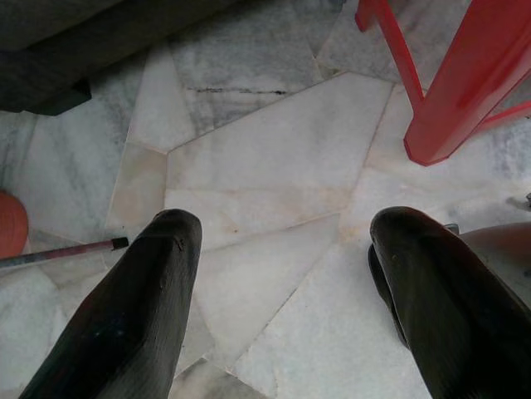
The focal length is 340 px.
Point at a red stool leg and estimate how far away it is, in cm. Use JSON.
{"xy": [487, 60], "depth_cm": 31.5}
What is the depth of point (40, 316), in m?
0.780
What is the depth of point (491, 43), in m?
0.296
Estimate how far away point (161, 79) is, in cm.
76.1
